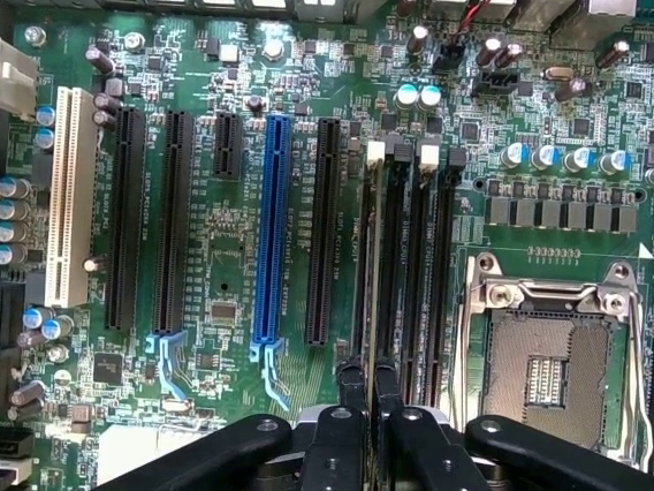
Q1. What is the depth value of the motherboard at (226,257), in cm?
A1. Roughly 19.0cm from the viewpoint.

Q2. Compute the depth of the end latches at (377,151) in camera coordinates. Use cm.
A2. I'd estimate 17.0cm.

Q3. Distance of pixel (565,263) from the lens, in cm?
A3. 18.6cm, roughly.

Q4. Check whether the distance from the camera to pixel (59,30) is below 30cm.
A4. yes

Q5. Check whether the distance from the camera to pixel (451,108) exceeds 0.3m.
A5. no

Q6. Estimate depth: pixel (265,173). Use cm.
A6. The camera is 18.1cm from pixel (265,173).

